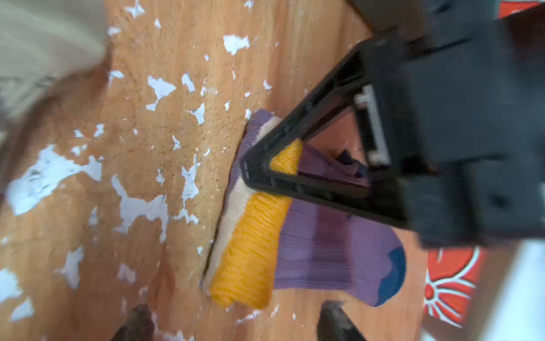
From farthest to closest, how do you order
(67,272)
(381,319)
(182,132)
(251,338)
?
(381,319) > (251,338) > (182,132) > (67,272)

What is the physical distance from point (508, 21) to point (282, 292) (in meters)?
0.182

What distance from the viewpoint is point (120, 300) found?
0.399 ft

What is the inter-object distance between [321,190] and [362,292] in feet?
0.645

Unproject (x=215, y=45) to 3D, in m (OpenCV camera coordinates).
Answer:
(-0.030, -0.061, 0.148)

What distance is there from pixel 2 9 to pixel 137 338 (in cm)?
8.9

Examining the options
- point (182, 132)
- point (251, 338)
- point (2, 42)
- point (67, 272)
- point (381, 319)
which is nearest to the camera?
point (2, 42)

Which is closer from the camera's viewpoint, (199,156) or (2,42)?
(2,42)

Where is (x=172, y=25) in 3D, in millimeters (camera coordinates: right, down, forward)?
(-46, -62, 127)

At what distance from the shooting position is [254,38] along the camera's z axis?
0.557 feet

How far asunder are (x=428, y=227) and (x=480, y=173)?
0.061 feet

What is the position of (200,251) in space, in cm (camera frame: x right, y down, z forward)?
(-3.8, 3.9, 15.3)

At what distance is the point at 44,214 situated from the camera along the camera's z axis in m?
0.096

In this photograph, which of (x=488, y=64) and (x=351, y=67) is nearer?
(x=488, y=64)

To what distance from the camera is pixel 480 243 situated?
0.084 metres

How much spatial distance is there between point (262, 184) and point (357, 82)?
0.062 meters

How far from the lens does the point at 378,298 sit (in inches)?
11.98

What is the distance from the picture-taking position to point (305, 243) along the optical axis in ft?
0.713

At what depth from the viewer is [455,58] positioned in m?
0.078

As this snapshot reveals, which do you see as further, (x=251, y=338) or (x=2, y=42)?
(x=251, y=338)

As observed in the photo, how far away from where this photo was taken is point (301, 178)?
13.5 centimetres

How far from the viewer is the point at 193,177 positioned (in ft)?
0.477

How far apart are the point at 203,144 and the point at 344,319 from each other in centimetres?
9.6
